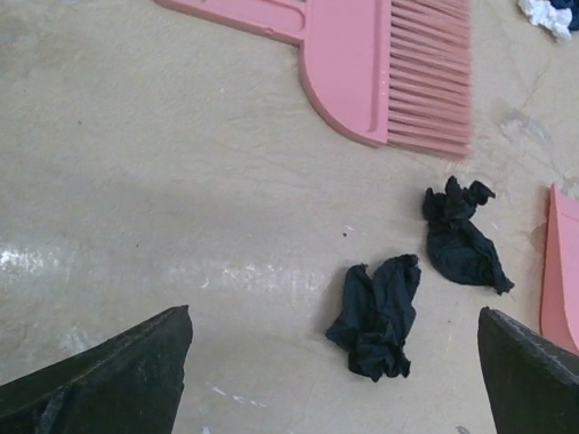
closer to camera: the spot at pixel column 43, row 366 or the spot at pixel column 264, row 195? The spot at pixel column 43, row 366.
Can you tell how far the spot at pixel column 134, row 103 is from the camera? Approximately 24.5 cm.
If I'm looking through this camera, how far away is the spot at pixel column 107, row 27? Approximately 24.8 cm.
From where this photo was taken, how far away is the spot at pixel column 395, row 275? Approximately 25.7 cm.
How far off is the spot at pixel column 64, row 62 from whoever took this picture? Approximately 23.9 cm.
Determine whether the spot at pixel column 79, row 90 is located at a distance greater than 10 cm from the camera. Yes.
